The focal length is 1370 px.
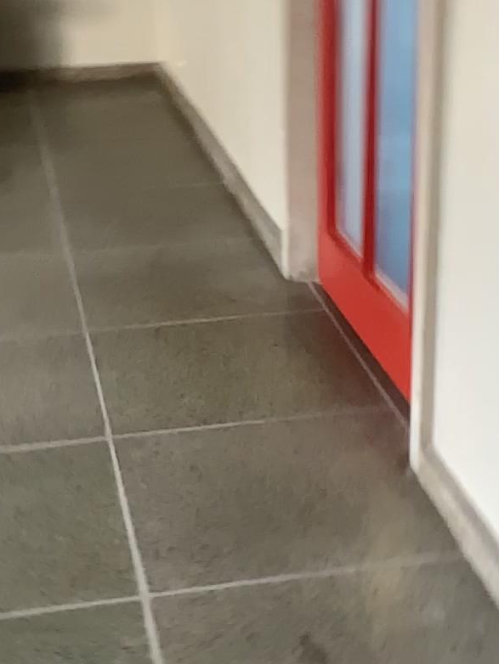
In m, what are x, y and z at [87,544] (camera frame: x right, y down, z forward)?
(-0.32, 0.43, 2.75)

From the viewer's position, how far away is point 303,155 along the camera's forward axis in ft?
13.0

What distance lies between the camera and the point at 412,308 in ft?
9.63

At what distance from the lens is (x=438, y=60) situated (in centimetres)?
264

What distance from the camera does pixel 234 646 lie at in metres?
2.43

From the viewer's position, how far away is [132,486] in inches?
117

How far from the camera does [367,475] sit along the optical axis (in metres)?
3.01

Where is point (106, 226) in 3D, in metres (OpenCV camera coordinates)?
(-0.48, -0.35, 4.61)

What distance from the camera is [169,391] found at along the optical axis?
342 cm

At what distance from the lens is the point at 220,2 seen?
193 inches

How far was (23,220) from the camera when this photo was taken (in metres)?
4.66
